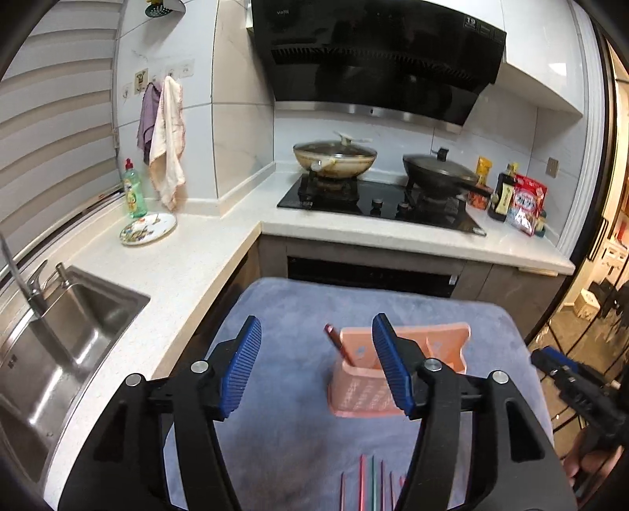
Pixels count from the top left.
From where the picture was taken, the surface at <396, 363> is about 0.080 m away.
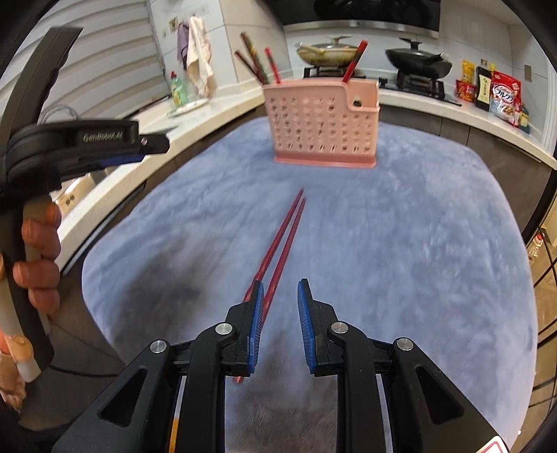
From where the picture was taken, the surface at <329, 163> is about 0.353 m away.
